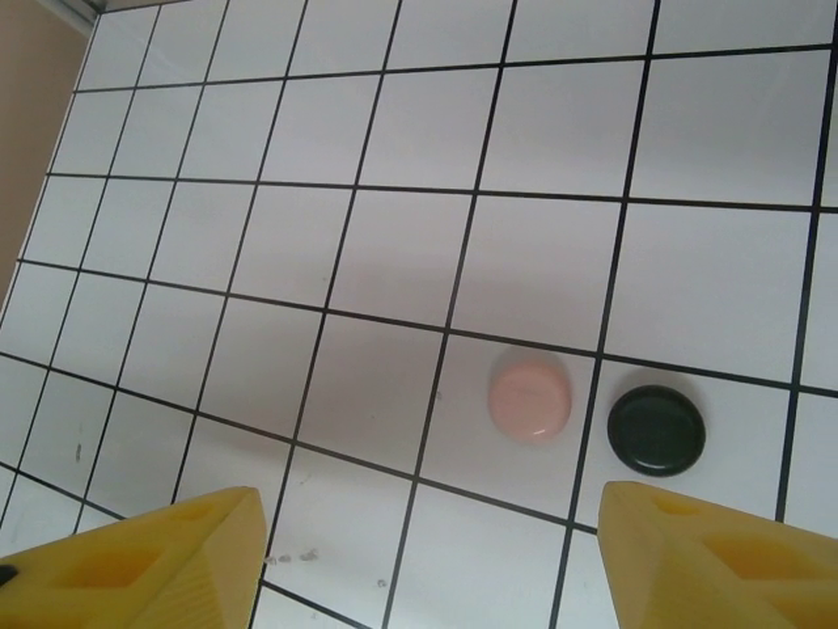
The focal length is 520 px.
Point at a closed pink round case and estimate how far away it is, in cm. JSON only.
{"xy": [530, 399], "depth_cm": 30.3}
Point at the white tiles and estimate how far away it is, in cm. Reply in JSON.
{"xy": [327, 237], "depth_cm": 40.6}
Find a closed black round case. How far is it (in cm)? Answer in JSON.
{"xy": [656, 429], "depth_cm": 27.6}
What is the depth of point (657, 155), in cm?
32.2
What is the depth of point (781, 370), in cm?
27.5
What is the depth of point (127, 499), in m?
0.430
